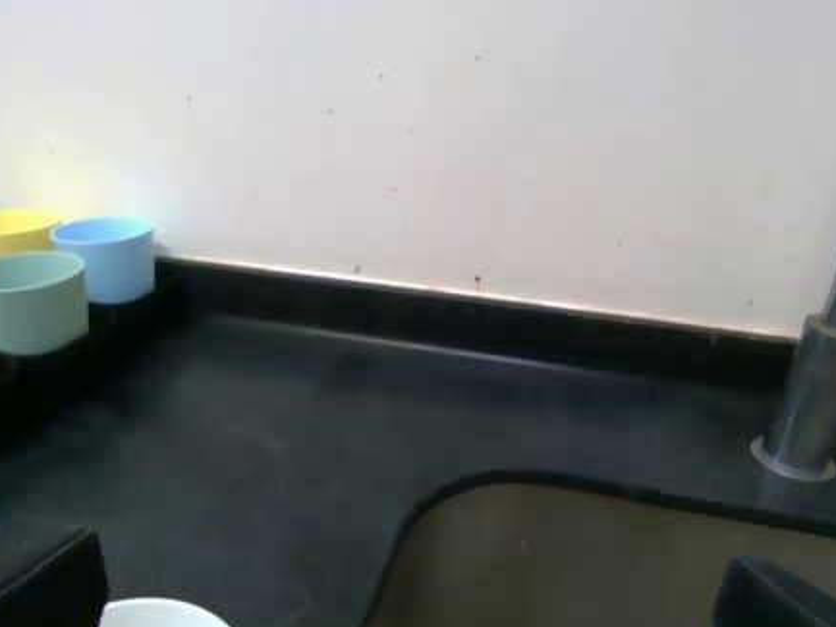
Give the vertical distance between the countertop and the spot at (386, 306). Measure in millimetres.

31

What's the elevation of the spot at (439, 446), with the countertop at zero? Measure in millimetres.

0

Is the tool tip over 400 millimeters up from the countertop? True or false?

false

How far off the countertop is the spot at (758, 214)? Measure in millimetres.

125

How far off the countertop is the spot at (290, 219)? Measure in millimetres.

90

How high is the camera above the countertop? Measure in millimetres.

242

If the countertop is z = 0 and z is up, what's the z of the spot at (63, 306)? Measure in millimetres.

68

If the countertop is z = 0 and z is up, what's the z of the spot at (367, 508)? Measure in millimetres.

0

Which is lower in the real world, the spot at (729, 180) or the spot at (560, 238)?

spot at (560, 238)

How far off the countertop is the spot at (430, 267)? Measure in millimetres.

62

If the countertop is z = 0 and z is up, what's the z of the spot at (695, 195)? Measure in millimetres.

134

